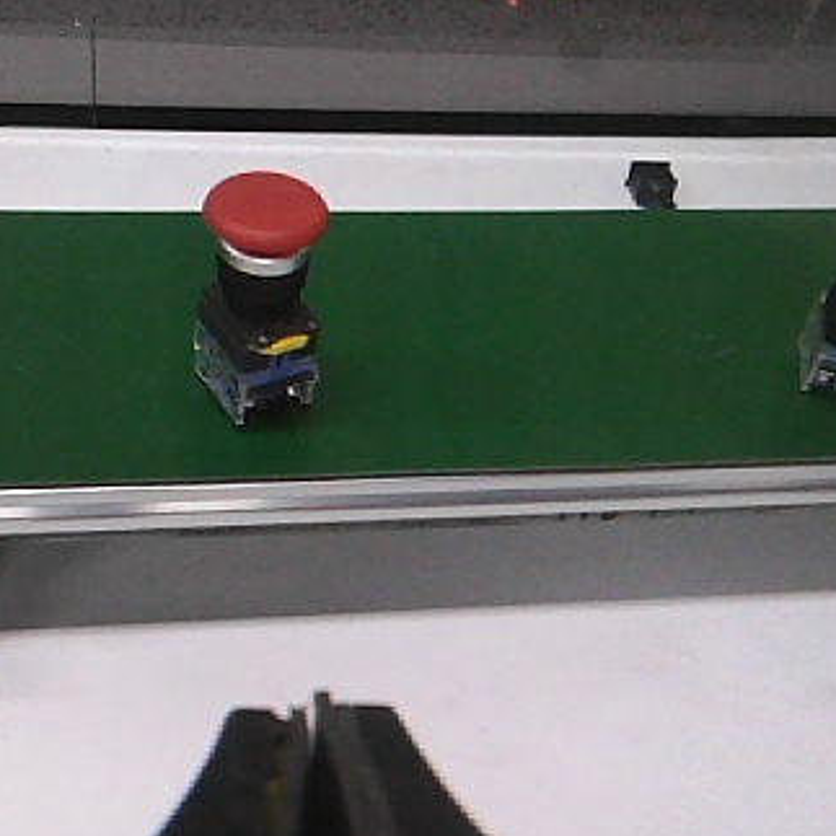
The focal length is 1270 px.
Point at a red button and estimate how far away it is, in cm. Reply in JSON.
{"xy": [265, 213], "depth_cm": 38.5}
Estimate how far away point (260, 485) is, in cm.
40.7
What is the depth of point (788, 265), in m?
0.512
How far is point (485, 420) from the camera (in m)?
0.433
